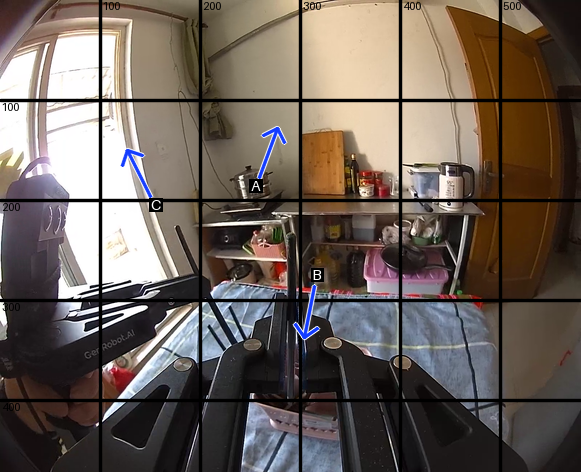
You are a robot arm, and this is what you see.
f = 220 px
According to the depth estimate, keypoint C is 1.04 meters from the camera.
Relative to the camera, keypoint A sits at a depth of 1.50 meters.
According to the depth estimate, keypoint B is 0.08 meters from the camera.
